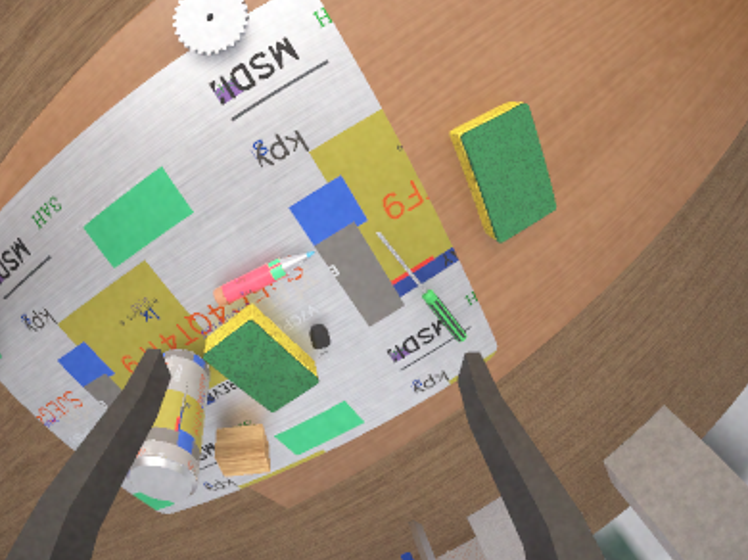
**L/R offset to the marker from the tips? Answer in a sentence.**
To line the gripper up with the marker, it needs to move 2.2 inches to the left.

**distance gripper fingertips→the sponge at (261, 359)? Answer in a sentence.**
Distance from the claw tips to the sponge at (261, 359) is estimated at 8.4 inches.

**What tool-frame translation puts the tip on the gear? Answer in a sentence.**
For the jaws to reach the gear, they need to travel 3.1 inches to the left, 4.4 inches up and 7.8 inches forward.

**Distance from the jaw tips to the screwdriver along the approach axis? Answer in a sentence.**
Projected onto the approach axis, the distance from the fingertips to the screwdriver comes to 7.5 inches.

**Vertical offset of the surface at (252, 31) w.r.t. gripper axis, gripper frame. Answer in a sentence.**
In the eye-in-hand camera, the up/down gap between the gripper's aim and the surface at (252, 31) is 3.6 inches up.

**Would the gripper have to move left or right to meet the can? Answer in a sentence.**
Relative to the end effector, the can falls on the left.

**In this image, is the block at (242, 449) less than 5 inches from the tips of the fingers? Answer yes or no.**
no

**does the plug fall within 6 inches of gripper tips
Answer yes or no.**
no

